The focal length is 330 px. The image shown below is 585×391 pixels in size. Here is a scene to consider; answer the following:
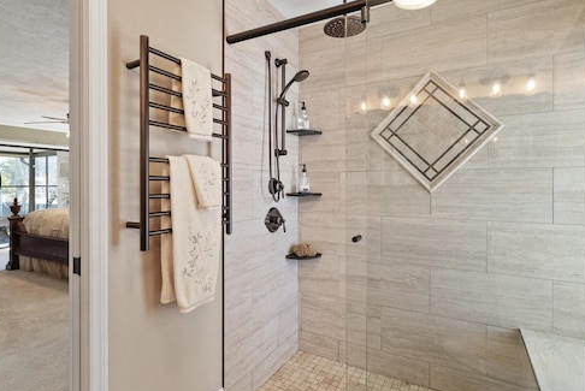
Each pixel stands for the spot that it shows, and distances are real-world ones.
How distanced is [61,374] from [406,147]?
2730 millimetres

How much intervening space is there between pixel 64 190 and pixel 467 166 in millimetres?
8262

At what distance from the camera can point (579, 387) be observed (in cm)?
151

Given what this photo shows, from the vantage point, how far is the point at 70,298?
1.29 m

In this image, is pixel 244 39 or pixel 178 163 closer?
pixel 178 163

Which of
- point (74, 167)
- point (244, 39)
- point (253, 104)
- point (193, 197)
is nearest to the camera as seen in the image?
point (74, 167)

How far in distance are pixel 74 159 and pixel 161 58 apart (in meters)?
0.58

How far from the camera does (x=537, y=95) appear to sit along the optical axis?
1622 millimetres

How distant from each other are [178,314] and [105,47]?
1.20 metres

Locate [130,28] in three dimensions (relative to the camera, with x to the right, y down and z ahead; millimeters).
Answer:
(-666, -691, 1339)

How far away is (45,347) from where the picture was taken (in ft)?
8.91

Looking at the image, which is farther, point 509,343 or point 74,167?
point 509,343

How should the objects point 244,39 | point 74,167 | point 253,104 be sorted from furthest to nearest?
point 253,104, point 244,39, point 74,167

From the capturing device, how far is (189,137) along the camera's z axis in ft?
5.27

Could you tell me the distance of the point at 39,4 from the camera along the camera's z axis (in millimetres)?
2204

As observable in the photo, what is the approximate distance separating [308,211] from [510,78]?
1551 mm

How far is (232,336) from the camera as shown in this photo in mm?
1974

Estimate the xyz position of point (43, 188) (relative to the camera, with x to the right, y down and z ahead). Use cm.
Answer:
(-541, -17, 726)

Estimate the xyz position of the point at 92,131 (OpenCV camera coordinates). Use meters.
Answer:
(-0.74, -0.24, 1.21)

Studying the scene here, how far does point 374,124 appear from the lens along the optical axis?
205 centimetres

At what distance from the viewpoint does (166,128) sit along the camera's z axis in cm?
143

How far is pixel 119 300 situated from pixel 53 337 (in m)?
2.16

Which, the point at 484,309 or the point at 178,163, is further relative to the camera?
the point at 484,309
